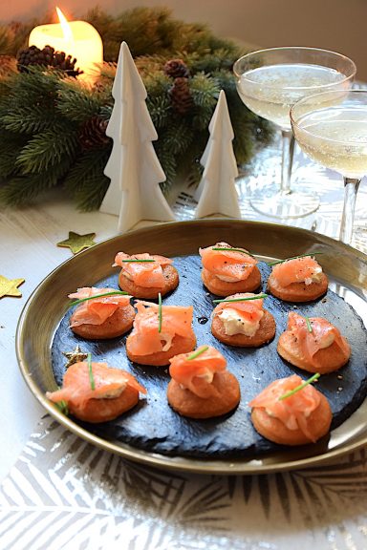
How much is the width of the champagne coupe glass seen at column 275, row 102, in centimeters? Digits only.
9.7

Tell me the width of the round cracker seen at column 292, row 435 in the real world. In centimeters, please. Digits only.
5.0

Straight-line distance, the round cracker seen at column 292, row 435 to the salmon rosette seen at column 97, row 391, in centimeters? Digits only.
13.3

